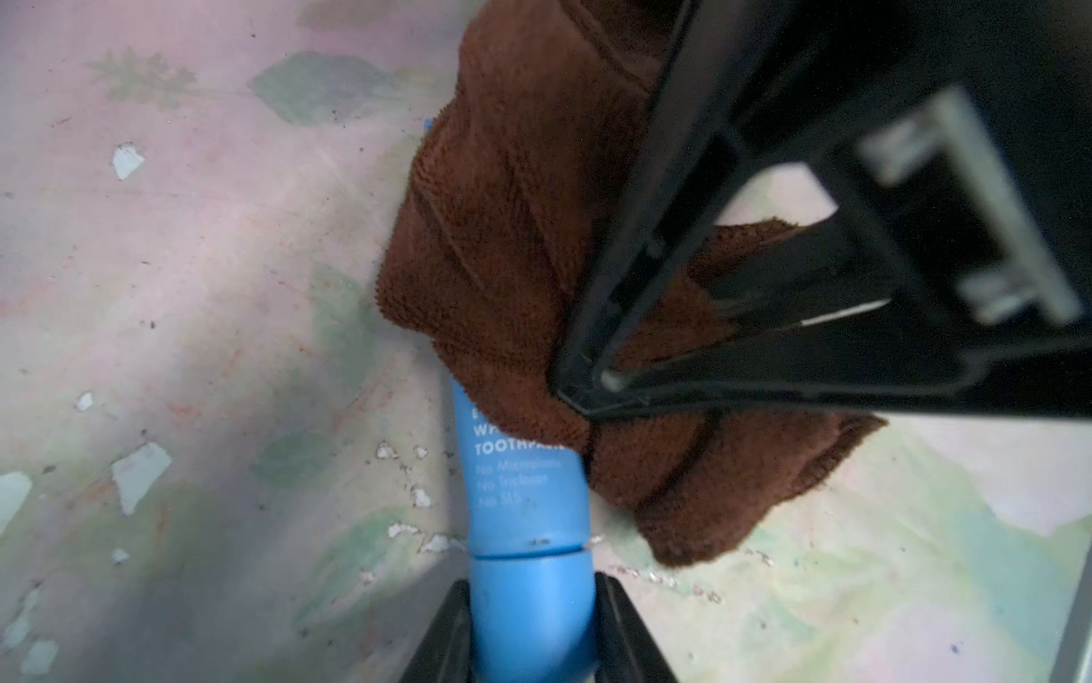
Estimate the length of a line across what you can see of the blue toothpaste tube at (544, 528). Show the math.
Actual span ≈ 2.7 cm
Endpoints: (468, 535), (590, 525)
Apparent span = √((590 − 468)² + (535 − 525)²) = 122 px
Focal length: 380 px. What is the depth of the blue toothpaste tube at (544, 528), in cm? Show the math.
Distance from the camera = focal length × actual span ÷ apparent span = 380 × 2.7 ÷ 122 = 8.4 cm
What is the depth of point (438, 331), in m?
0.085
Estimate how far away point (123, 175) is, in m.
0.118
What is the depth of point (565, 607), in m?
0.077
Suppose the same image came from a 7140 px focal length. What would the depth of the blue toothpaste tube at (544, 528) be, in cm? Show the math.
Distance from the camera = focal length × actual span ÷ apparent span = 7140 × 2.7 ÷ 122 = 158.0 cm
